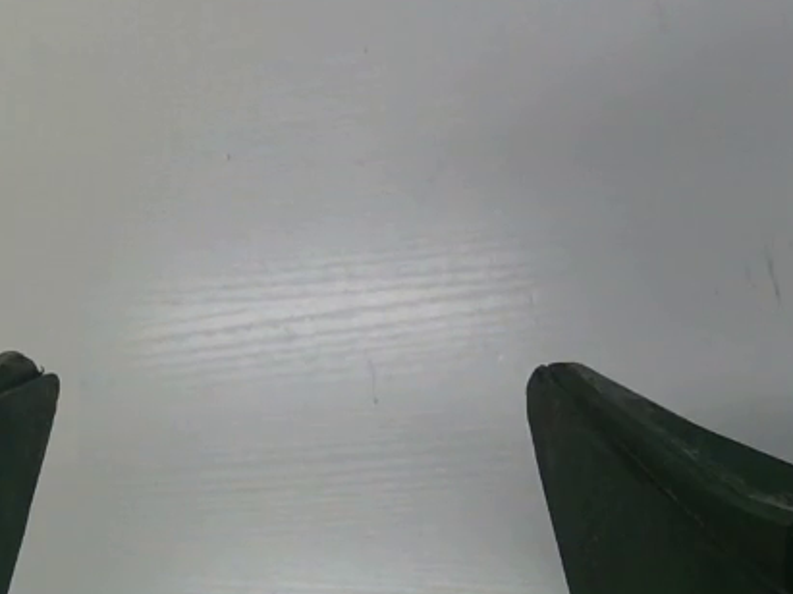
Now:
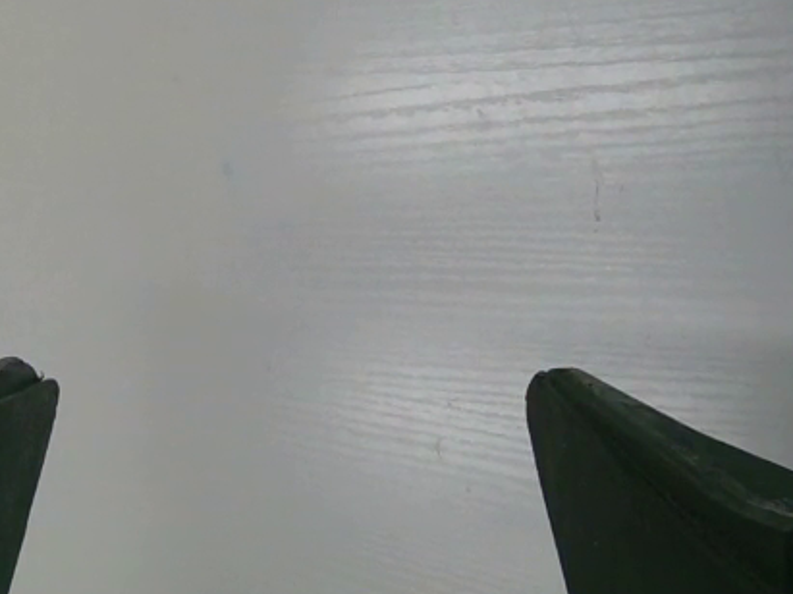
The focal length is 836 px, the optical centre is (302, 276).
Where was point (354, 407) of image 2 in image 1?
[200, 575]
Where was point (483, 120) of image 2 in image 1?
[288, 334]
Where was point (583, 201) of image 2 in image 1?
[364, 389]
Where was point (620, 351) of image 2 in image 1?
[402, 500]
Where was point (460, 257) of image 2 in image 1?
[278, 439]
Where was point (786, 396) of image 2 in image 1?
[516, 518]
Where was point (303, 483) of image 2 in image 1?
out of view
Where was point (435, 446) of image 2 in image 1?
out of view
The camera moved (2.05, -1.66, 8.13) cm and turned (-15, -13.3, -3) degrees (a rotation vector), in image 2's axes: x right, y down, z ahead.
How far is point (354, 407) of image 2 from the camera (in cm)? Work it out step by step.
Match in image 1: (200, 575)
Lens distortion: small
Without the rotation = (200, 575) rotated by (15, 13.3, 3) degrees = (387, 343)
Shift in y = 343 − 407 = -64 px
Pixels from centre = 343 − 276 = 67 px
Depth = (focal length × move down − pixels from centre × move ahead) ÷ shift = (836 × (-1.66) − 67 × 8.13) ÷ (-64) = (-1387.76 − 544.71) ÷ (-64) = -1932.47 ÷ (-64) = 30.2 cm
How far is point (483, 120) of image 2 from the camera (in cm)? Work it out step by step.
Match in image 1: (288, 334)
Lens distortion: small
Without the rotation = (288, 334) rotated by (15, 13.3, 3) degrees = (490, 115)
Shift in x = 490 − 483 = 7 px, too small to triangulate
Depth by eye ≈ 27.0 cm
